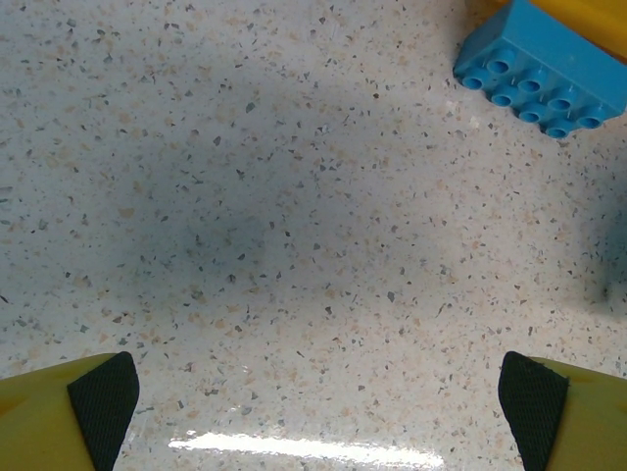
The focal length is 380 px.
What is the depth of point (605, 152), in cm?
19.0
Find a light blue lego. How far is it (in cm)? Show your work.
Position in the image: (534, 68)
Edges: (476, 30), (608, 118)
Size in the image = sqrt((608 - 476)**2 + (118 - 30)**2) = 159 px
True size ~ 6.6 cm
Depth = focal length * true size / size in the image = 380 * 6.6 / 159 = 15.8 cm
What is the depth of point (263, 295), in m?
0.151
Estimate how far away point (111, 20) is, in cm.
14.0
